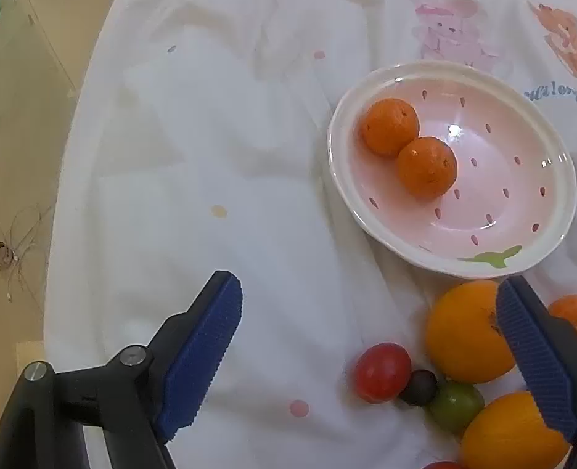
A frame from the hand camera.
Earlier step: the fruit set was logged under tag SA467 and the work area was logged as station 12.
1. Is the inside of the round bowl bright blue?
No, the inside of the bowl is pink with small dark red marks.
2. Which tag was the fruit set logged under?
SA467
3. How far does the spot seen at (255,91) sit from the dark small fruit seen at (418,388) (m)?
0.252 m
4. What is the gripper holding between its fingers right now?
Nothing
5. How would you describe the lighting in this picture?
Soft and fairly dim
